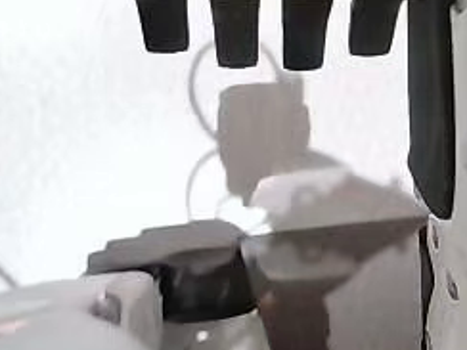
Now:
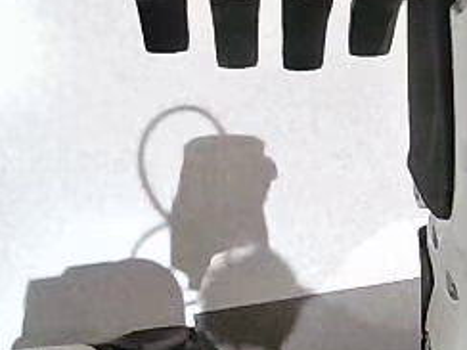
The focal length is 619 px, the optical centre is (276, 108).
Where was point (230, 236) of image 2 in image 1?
[278, 161]
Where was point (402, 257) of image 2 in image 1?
hidden
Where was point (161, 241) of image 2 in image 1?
[208, 165]
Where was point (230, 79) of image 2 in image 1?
hidden
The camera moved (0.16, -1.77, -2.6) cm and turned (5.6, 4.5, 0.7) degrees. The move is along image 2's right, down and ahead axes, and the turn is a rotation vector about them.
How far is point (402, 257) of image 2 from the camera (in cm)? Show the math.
Same point in image 1: hidden, so can't triangulate
Depth by eye ≈ 65.3 cm
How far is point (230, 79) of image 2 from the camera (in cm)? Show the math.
Same point in image 1: hidden, so can't triangulate
Depth by eye ≈ 68.6 cm
